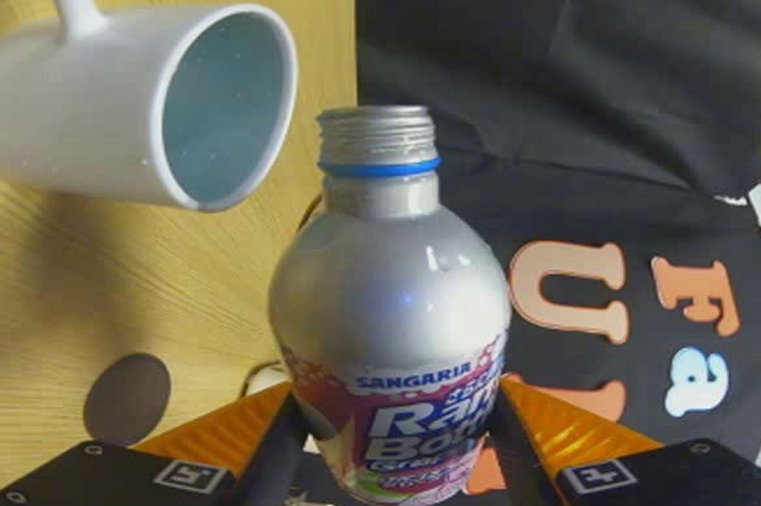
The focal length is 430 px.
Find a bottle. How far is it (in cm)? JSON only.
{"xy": [390, 287], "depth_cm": 9.3}
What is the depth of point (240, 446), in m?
0.095
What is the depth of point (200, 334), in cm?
33.4
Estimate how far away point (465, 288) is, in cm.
9.9
